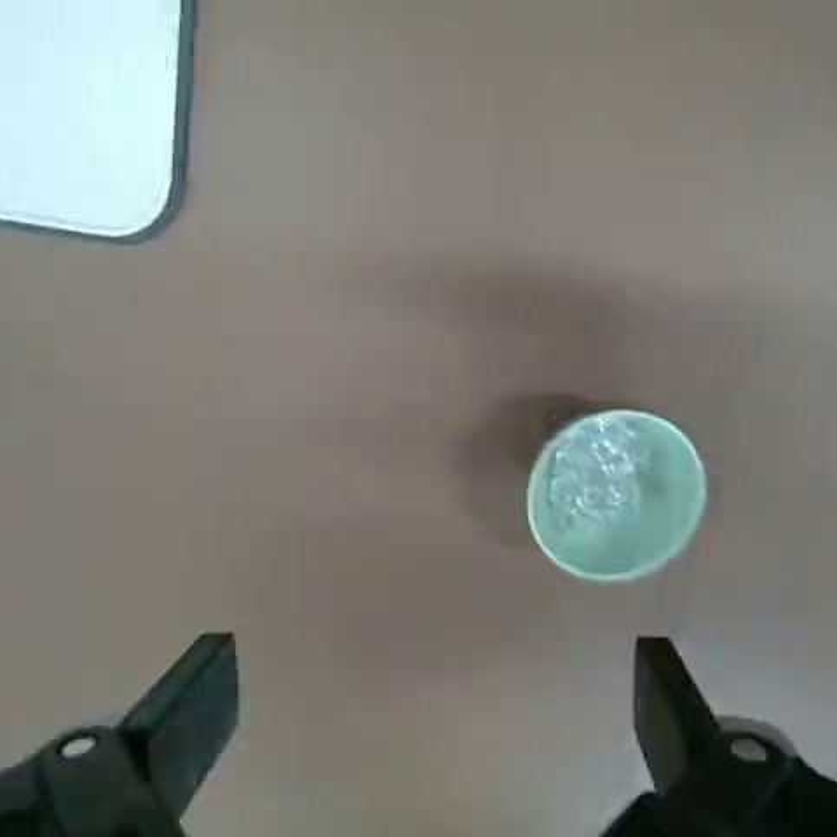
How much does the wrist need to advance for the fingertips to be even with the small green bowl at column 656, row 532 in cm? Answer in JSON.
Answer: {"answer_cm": 33.1}
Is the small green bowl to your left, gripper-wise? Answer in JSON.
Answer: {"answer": false}
